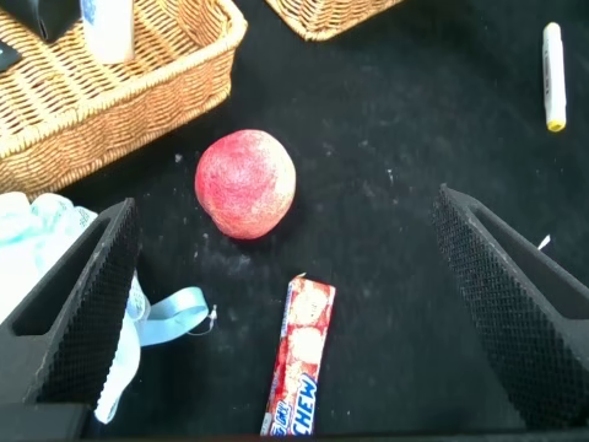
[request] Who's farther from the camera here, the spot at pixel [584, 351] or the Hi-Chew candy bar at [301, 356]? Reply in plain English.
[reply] Depth comparison of the spot at pixel [584, 351] and the Hi-Chew candy bar at [301, 356]: the farther is the Hi-Chew candy bar at [301, 356].
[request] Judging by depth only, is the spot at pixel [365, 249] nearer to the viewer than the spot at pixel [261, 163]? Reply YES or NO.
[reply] NO
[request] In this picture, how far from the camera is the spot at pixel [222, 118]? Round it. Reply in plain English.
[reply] The spot at pixel [222, 118] is at a depth of 0.32 metres.
